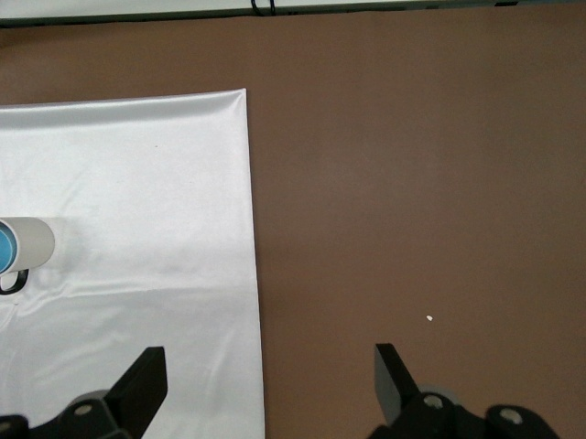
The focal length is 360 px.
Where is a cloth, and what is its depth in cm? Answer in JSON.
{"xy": [137, 182], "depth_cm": 61.0}
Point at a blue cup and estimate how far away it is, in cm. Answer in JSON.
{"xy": [5, 247], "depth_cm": 51.7}
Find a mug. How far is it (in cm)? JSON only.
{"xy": [33, 240], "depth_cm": 56.2}
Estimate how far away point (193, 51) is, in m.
0.602
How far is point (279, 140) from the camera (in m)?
0.607
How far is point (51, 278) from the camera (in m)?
0.618
